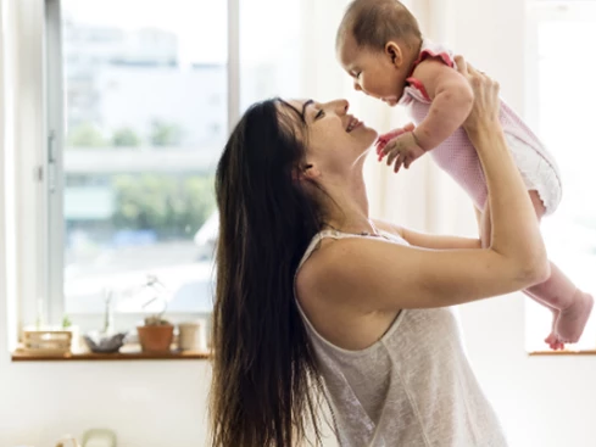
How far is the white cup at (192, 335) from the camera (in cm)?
306.1
